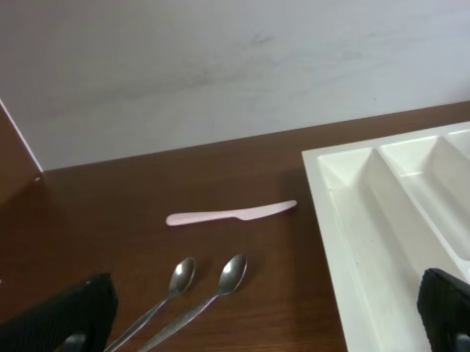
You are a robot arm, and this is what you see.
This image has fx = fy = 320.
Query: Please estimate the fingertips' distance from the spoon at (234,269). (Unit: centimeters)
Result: 23
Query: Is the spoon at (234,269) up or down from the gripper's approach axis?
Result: down
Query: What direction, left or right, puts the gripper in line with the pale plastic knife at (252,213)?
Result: left
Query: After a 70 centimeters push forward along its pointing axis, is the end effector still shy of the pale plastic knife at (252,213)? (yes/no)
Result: no
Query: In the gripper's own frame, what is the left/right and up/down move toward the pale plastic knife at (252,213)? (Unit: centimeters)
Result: left 2, down 15
